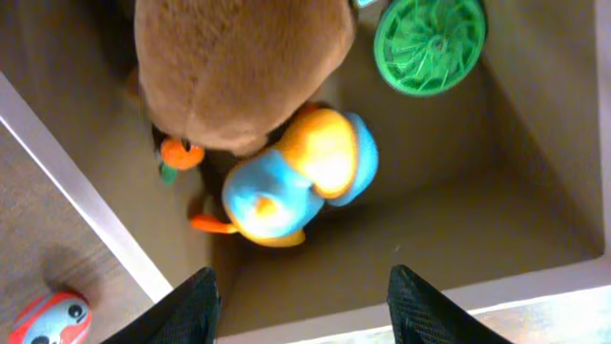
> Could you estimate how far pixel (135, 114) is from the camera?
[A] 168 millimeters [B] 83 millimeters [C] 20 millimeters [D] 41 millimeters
[A] 168 millimeters
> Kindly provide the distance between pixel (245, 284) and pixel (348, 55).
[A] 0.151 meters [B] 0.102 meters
[A] 0.151 meters
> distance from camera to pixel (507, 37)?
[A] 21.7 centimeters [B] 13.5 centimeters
[B] 13.5 centimeters
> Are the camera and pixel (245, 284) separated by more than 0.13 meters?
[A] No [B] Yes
[B] Yes
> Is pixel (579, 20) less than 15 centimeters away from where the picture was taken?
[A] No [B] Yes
[B] Yes
